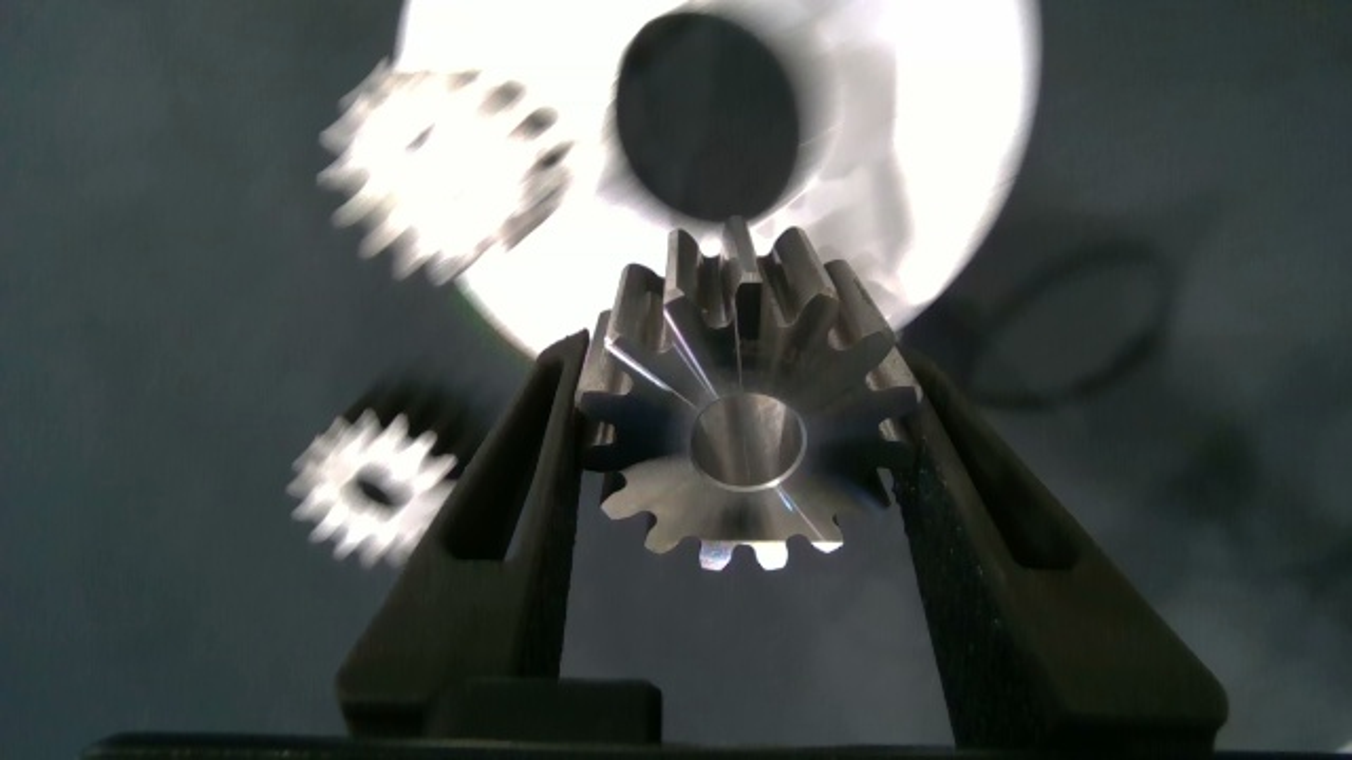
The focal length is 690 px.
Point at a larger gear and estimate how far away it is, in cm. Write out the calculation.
Pixel: (748, 389)
Edge pixels: (592, 348), (902, 447)
Size in pixels = sqrt((902 - 592)**2 + (447 - 348)**2) = 325 px
Physical size ~ 4.7 cm
Depth = focal length * physical size / size in pixels = 690 * 4.7 / 325 = 10.0 cm
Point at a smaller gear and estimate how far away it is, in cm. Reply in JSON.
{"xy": [372, 484], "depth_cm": 18.5}
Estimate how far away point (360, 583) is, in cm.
22.6
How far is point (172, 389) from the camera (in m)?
0.20
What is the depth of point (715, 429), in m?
0.10
